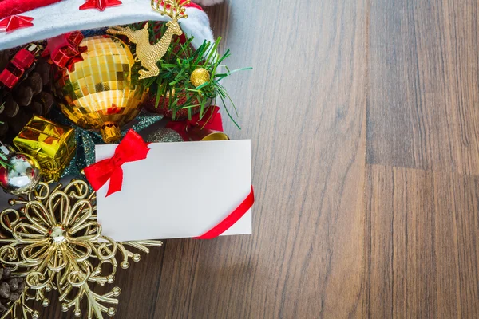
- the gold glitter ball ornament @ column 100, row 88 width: 52 mm
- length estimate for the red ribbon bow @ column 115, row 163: 42 mm
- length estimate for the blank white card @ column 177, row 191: 98 mm
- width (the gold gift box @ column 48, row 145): 26 mm
